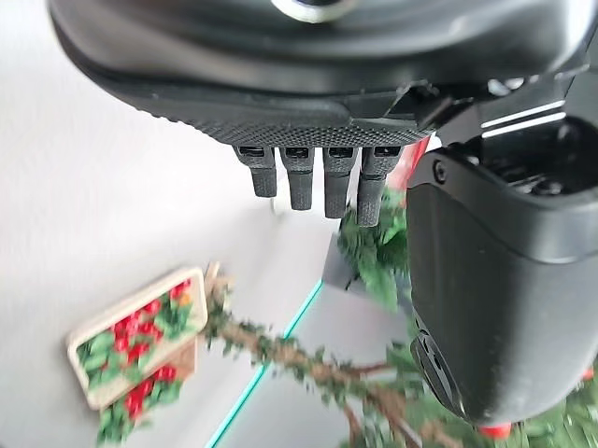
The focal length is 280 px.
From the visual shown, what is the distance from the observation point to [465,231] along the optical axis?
64 millimetres

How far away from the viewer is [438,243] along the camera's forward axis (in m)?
0.074

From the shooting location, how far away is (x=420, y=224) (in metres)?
0.082

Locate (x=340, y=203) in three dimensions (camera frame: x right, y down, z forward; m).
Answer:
(0.015, -0.018, 0.165)

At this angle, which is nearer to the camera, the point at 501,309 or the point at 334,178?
the point at 501,309

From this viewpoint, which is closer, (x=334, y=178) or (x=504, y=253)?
(x=504, y=253)

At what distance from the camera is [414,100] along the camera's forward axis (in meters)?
0.063

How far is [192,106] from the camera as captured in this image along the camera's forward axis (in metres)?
0.062

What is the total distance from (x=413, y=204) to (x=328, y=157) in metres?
0.051

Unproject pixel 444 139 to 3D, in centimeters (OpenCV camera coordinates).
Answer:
(3.1, -2.3, 6.9)

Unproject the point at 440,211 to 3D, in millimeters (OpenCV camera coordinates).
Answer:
(31, -5, 71)

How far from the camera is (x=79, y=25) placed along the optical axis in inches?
1.92

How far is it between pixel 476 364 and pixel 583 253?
3.5 cm

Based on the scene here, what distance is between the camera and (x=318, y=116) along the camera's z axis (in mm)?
64

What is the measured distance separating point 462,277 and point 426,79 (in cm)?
4.5

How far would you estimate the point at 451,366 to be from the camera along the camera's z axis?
3.16 inches

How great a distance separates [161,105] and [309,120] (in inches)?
1.32

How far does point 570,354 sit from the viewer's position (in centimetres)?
6.1

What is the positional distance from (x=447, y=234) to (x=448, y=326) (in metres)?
0.026

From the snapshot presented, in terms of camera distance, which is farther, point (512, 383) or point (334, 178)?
point (334, 178)

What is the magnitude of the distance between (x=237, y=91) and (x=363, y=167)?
0.287ft
